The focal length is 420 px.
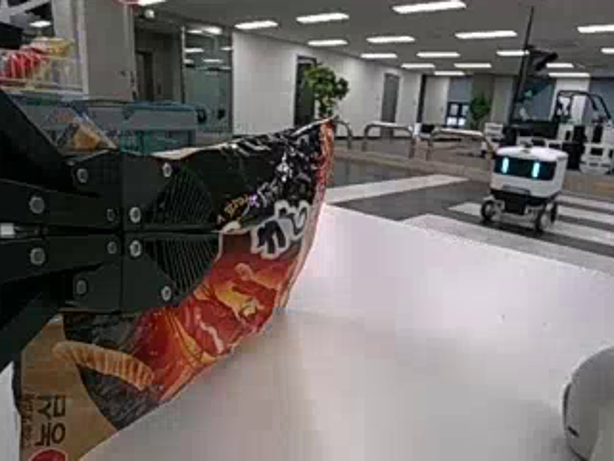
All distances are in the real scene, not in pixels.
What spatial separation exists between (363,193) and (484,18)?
14.602ft

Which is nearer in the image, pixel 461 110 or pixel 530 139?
pixel 530 139

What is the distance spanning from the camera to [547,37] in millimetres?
7600

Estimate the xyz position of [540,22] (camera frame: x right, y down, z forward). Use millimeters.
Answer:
(3981, -3572, 6705)

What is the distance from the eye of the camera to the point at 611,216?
4338 mm

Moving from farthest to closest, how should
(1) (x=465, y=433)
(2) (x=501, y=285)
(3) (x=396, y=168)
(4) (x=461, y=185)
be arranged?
(3) (x=396, y=168)
(4) (x=461, y=185)
(2) (x=501, y=285)
(1) (x=465, y=433)

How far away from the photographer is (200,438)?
234 millimetres

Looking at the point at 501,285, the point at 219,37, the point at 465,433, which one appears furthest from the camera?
the point at 219,37

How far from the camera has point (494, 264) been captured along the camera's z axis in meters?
0.509

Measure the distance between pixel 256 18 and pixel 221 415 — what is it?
8652mm

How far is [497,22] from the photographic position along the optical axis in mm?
6935

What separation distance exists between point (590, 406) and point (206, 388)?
21.7cm

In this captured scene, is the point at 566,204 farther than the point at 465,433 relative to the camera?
Yes

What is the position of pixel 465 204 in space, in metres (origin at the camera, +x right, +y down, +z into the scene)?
(1.786, -0.293, 4.548)

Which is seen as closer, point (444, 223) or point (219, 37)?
point (444, 223)

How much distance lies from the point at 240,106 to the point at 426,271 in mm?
9200

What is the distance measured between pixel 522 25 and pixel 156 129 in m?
8.330

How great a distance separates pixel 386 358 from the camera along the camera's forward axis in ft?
1.010

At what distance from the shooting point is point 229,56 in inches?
339.75

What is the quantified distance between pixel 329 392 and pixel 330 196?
14.173 feet

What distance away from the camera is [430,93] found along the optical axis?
10779 millimetres

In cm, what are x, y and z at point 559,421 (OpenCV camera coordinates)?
(15.5, 11.8, 24.0)

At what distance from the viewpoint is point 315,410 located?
0.835 feet
